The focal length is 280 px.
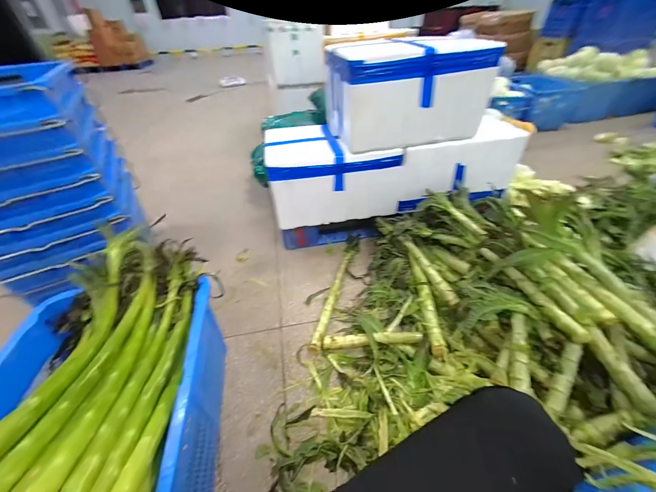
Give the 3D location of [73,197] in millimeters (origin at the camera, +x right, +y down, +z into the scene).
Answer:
(-865, -165, 936)

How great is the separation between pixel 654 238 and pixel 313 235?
1455mm

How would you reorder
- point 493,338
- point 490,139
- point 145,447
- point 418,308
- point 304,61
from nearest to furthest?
point 145,447 < point 493,338 < point 418,308 < point 490,139 < point 304,61

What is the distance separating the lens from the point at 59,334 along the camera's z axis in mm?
783

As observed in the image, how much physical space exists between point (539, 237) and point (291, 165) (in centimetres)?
91.2

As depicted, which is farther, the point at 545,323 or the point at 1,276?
the point at 1,276

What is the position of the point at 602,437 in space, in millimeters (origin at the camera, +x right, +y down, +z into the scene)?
(642, 447, 644)

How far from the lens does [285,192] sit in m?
1.237

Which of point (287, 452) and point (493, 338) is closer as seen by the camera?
point (287, 452)

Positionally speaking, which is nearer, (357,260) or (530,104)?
(357,260)

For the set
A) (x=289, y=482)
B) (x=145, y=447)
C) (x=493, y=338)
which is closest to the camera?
(x=145, y=447)

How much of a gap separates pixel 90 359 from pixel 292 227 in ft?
2.968

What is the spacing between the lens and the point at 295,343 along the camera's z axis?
1.029 m

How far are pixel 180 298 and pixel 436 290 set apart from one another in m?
0.859

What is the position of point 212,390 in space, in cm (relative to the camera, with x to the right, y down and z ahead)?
(-32.3, 40.2, 77.0)

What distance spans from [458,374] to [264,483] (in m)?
0.626

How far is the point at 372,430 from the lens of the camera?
79.1cm

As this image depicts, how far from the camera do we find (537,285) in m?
0.809

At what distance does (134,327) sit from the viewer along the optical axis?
0.695 meters

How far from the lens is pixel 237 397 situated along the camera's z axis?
2.966 ft

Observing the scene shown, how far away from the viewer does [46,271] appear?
1.008m

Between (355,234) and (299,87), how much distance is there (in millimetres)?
1427

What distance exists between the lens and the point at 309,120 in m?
1.994
